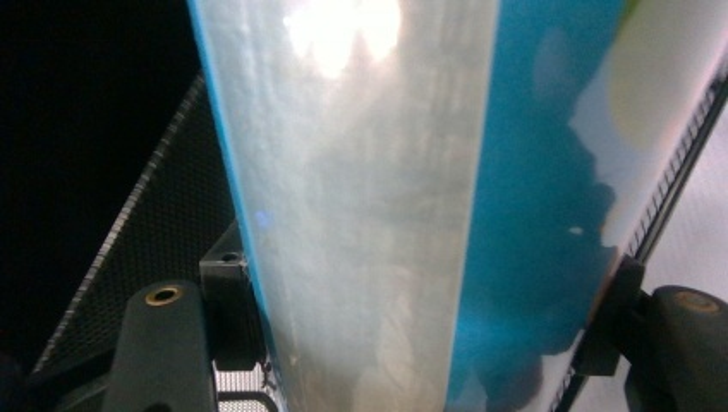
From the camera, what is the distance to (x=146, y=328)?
0.197 ft

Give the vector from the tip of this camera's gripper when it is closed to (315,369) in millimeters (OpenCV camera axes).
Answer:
(-17, 23, -46)

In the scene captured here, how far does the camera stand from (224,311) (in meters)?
0.074

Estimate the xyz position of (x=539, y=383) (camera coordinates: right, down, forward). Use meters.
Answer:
(0.033, 0.033, 0.069)

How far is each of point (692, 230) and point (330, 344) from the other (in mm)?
196

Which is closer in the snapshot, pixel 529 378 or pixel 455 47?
pixel 455 47

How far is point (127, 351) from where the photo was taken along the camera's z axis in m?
0.055

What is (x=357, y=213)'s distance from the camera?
0.052m

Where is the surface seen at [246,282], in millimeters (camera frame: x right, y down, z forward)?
(-23, 15, 73)

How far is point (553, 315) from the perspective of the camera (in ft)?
0.203

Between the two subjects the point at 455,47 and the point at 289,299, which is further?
the point at 289,299

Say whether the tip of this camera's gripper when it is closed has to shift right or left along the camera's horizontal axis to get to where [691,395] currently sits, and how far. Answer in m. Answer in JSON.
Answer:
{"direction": "right", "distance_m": 0.038}

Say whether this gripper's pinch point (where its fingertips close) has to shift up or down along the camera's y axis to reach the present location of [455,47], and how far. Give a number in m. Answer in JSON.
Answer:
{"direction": "up", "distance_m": 0.025}

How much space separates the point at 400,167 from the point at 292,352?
42mm

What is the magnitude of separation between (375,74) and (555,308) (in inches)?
1.87

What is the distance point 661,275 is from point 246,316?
0.192 meters

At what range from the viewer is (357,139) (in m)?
0.049

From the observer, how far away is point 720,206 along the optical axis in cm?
17.2

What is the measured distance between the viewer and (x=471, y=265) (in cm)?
5.4

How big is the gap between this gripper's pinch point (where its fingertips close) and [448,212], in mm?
62

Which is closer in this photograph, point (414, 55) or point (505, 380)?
point (414, 55)

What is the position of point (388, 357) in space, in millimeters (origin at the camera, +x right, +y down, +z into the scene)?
(4, 25, 60)

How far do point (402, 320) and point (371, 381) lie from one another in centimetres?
1.4

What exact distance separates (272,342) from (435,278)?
3.7 cm

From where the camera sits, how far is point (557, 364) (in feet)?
0.227
